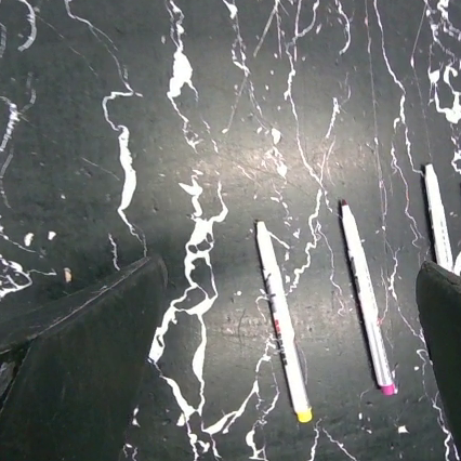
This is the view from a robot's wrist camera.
If I stand where the camera is, which way do I move my hand to go from the pink-tipped pen @ x=366, y=298 to the yellow-tipped pen @ x=281, y=320, right or left?
Left.
If the camera image were flipped horizontally, on which side of the pink-tipped pen @ x=366, y=298 would the yellow-tipped pen @ x=281, y=320 appear, right or left?
Right.
